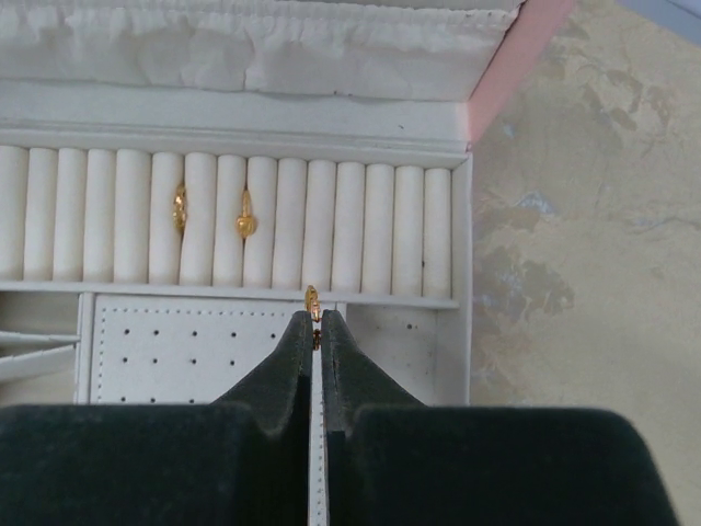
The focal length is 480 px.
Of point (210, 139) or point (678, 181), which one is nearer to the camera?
point (210, 139)

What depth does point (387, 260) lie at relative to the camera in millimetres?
212

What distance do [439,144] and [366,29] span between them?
61mm

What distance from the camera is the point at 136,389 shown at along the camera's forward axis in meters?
0.19

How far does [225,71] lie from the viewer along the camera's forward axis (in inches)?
7.28

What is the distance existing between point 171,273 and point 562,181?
0.765 feet

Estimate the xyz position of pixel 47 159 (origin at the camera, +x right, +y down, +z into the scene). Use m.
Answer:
(-0.132, -0.045, 0.199)

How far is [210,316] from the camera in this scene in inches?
7.75

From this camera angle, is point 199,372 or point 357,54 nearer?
point 357,54

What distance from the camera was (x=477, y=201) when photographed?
290mm

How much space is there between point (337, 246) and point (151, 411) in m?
0.18

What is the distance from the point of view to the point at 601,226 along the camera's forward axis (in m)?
0.30

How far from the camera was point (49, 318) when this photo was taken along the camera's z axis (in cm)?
21.8

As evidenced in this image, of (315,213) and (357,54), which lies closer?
(357,54)

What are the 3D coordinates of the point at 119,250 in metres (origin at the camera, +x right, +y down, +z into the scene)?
(-0.099, -0.005, 0.199)

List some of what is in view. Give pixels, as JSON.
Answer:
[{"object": "small gold ring", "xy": [312, 301]}]

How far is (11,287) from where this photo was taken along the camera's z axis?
0.18 m

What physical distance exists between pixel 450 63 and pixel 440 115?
0.090 feet
